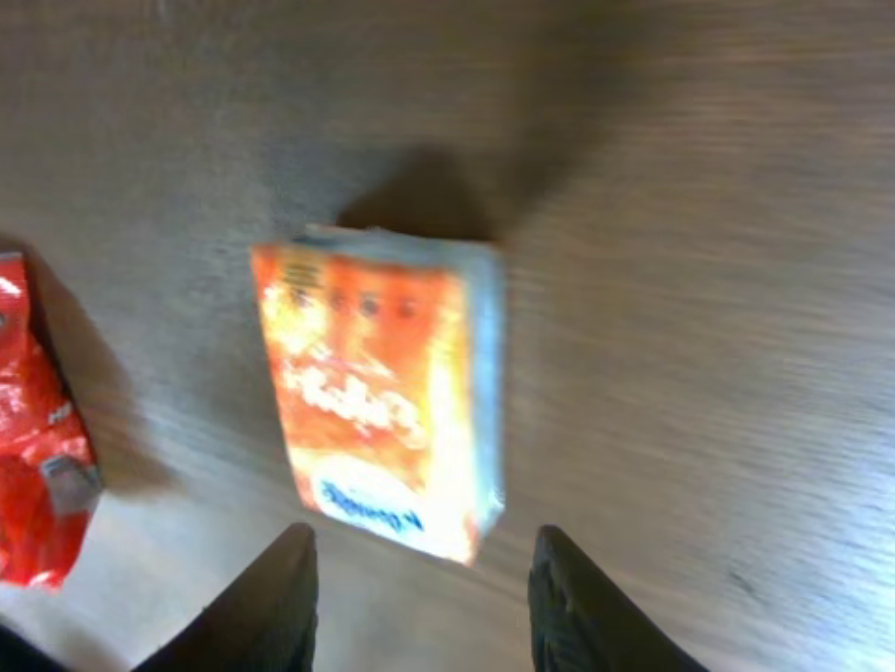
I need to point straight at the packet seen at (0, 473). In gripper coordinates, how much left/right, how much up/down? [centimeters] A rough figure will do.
left 18 centimetres, down 9 centimetres
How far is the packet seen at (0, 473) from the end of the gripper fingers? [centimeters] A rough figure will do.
~25 centimetres
